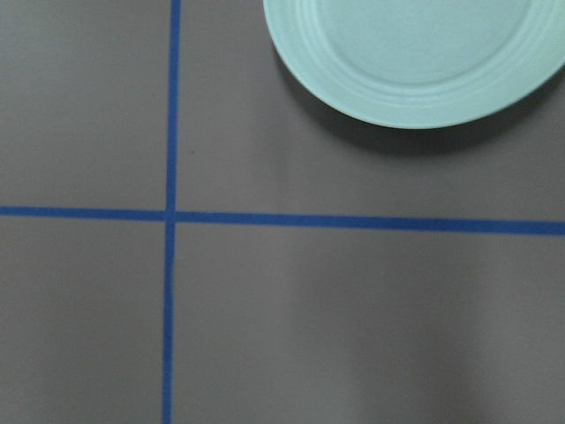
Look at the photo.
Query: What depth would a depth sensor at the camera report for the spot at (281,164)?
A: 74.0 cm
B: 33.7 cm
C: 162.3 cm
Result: B
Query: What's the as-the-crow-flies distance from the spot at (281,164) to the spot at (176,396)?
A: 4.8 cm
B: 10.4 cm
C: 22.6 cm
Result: C
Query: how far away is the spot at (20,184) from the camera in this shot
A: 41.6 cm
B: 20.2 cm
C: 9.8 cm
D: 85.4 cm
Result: A
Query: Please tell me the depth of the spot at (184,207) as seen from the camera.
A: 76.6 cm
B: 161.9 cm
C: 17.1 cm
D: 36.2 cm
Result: D
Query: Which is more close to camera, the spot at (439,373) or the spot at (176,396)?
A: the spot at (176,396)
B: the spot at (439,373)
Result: B
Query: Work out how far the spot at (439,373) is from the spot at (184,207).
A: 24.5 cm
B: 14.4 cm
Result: A
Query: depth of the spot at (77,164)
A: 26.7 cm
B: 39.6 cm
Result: B
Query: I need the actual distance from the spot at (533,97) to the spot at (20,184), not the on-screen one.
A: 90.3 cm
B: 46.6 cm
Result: B
